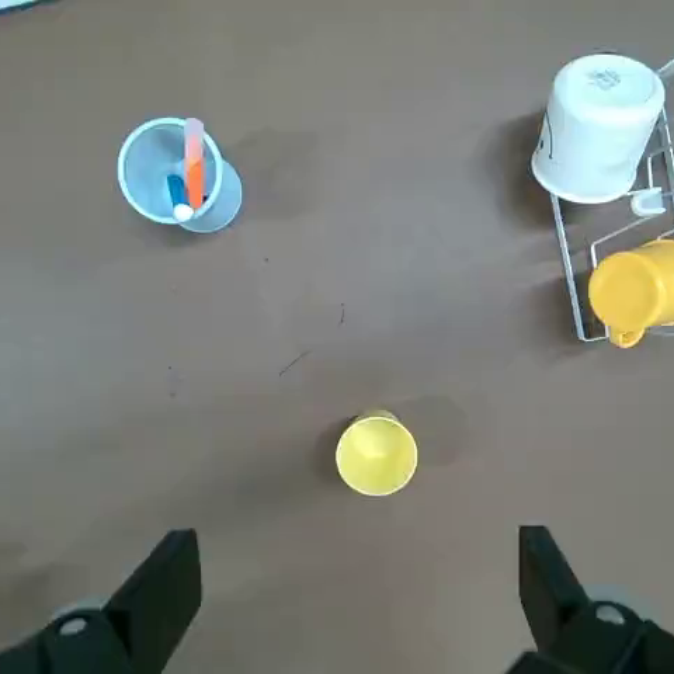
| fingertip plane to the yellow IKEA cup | 16.5 inches |
